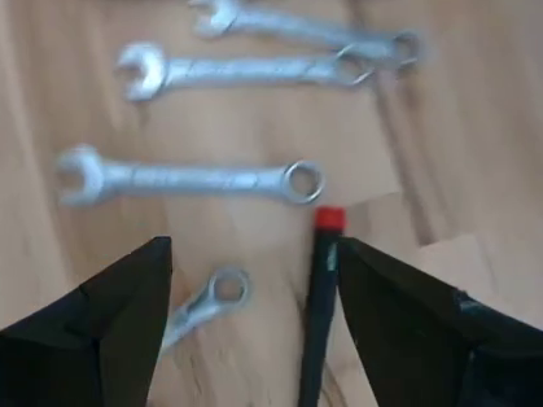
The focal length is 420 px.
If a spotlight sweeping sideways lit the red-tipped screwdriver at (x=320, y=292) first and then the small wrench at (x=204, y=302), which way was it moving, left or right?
left
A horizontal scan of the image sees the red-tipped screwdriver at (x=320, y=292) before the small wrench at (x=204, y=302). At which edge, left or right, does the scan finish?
left
